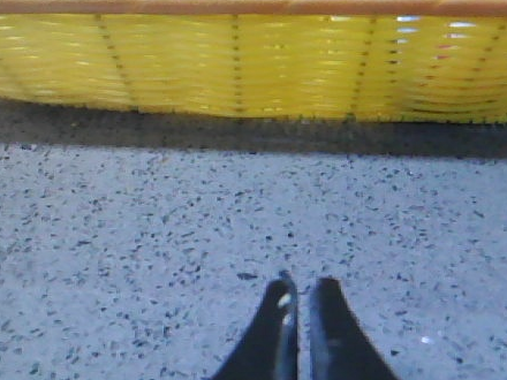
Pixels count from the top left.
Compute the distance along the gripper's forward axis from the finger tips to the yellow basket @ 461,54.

99 mm

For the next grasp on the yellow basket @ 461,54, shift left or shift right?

right

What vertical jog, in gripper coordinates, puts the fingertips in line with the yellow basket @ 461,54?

up by 38 mm

